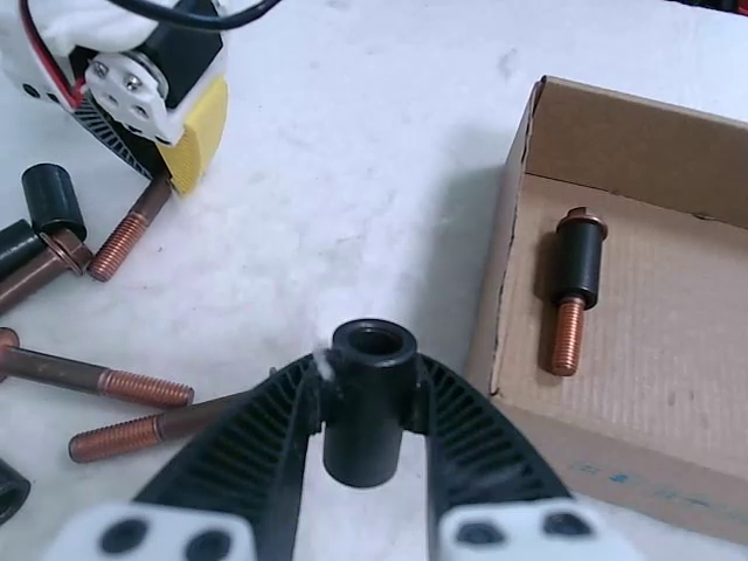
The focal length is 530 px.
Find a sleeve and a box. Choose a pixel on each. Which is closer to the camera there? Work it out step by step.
Sleeve: at (372, 409), depth ≈ 11.7 cm
Box: at (655, 147), depth ≈ 22.4 cm
Depths: 11.7 < 22.4
Answer: sleeve
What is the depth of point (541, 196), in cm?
24.4
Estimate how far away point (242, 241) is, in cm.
22.1
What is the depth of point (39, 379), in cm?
17.5
